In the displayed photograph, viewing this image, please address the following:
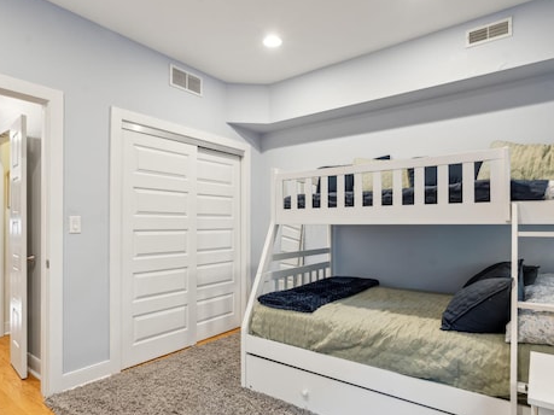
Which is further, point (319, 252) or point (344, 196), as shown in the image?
point (319, 252)

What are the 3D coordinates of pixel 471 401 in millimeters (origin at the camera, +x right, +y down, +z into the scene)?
(852, 853, 1496)

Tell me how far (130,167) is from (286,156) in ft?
5.62

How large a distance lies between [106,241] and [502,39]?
3119mm

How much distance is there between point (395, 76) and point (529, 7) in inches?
34.9

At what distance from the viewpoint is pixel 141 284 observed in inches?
105

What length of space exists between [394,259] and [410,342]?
56.2 inches

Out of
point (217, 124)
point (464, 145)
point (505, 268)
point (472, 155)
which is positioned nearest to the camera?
point (472, 155)

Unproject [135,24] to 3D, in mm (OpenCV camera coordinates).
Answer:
(-1028, -1322, 2486)

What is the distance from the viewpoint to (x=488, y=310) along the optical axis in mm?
1618

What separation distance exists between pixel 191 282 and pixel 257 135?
1.84 metres

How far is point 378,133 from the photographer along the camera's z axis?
322 cm

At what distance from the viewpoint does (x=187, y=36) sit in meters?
2.67

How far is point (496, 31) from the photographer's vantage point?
96.7 inches

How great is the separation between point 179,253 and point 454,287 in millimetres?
2307

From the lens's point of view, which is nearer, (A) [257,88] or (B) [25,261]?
(B) [25,261]

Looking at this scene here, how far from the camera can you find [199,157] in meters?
3.29

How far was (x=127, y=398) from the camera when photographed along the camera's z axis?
6.80 feet

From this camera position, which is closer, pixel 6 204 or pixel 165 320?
pixel 165 320

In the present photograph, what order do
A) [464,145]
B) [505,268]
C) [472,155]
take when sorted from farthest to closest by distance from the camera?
1. [464,145]
2. [505,268]
3. [472,155]

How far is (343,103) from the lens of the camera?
310 centimetres

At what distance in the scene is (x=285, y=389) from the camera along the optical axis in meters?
2.06

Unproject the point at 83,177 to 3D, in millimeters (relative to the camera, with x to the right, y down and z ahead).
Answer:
(-1354, -205, 2341)
